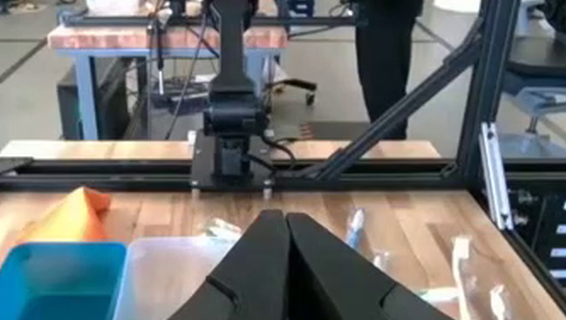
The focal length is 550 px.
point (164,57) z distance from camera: 1804 mm
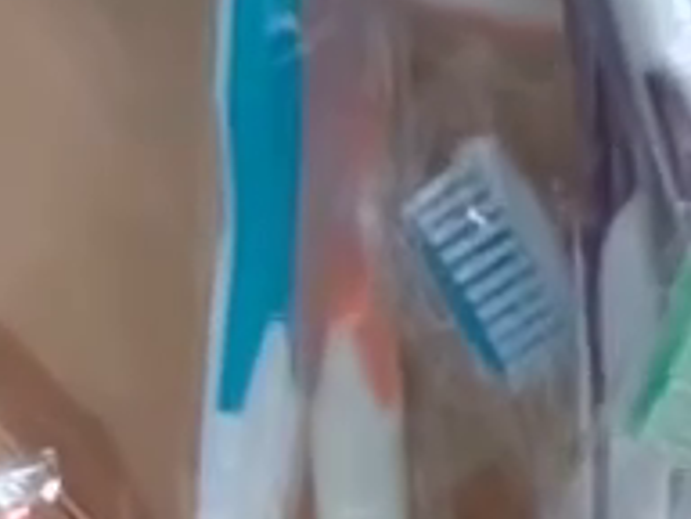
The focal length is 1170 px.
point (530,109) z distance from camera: 137 mm
